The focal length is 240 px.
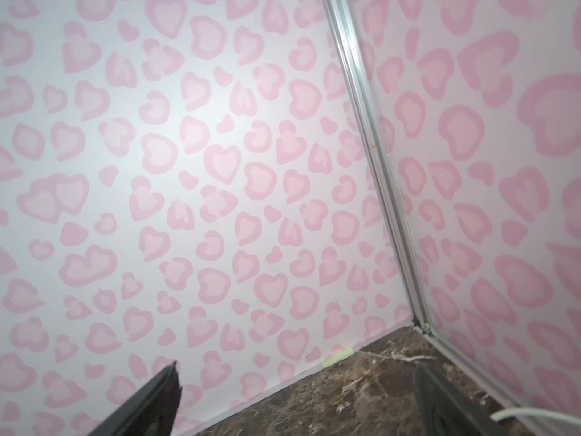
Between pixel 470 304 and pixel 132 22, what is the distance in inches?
30.16

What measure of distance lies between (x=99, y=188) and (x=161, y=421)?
0.501 meters

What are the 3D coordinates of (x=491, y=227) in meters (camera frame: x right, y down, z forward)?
(0.279, 0.012, 0.330)

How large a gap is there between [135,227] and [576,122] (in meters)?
0.616

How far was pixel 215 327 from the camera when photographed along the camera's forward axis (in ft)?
1.686

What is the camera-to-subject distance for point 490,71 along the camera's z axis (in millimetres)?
254

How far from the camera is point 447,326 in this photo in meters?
0.511

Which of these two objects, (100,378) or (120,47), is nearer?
(120,47)

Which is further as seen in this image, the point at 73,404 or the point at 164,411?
the point at 73,404

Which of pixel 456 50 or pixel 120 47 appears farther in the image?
pixel 120 47

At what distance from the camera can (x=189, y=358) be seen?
0.510 meters

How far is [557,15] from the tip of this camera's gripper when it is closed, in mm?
311

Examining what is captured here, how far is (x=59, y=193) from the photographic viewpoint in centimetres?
45.1

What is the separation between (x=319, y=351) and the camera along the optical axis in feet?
1.815

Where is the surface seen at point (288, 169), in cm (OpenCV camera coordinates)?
(-0.3, -9.5, 50.8)

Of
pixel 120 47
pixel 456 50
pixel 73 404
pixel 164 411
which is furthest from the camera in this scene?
pixel 73 404

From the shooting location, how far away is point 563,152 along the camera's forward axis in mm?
225

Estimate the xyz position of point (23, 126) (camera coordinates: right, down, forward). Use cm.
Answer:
(-46.2, -14.7, 43.5)

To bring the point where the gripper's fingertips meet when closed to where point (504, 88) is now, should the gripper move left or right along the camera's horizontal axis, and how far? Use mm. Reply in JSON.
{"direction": "right", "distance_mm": 221}

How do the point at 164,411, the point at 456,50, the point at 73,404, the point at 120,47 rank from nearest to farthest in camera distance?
the point at 164,411 < the point at 456,50 < the point at 120,47 < the point at 73,404

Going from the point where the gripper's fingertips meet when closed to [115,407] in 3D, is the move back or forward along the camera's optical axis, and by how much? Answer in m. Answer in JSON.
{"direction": "back", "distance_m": 0.031}

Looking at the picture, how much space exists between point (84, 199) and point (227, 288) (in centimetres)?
30.5

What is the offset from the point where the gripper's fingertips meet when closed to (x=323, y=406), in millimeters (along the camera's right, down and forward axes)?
(58, 267, 343)

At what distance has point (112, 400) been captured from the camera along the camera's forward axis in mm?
492

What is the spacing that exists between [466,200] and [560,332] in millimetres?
185

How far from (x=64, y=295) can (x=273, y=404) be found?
444 mm

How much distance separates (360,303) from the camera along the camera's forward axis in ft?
1.833
